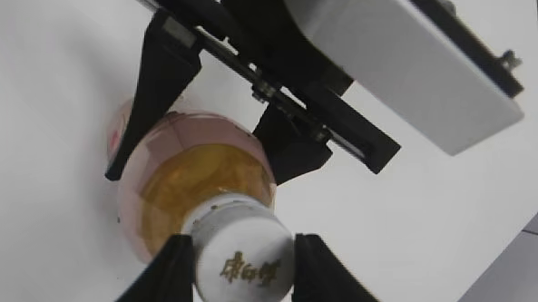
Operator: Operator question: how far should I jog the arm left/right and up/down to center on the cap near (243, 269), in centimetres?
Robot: left by 0.1, up by 0.5
